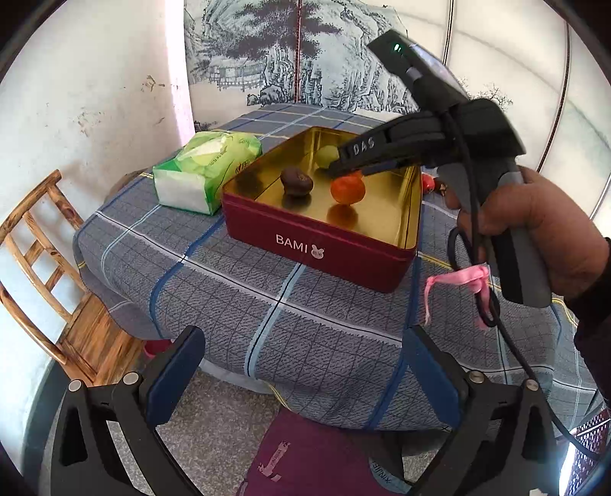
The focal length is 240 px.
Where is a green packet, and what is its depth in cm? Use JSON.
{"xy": [189, 181], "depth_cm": 21.9}
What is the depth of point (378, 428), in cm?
13.3
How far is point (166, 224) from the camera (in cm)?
23.4
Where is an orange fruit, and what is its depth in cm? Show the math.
Pixel: (348, 188)
Endpoints: (331, 195), (364, 184)
Apparent size = sqrt((364 - 331)^2 + (195 - 184)^2) = 35 px
True size ≈ 3.8 cm
Depth = focal length * true size / apparent size = 240 * 3.8 / 35 = 26.1 cm
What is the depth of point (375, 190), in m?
0.30
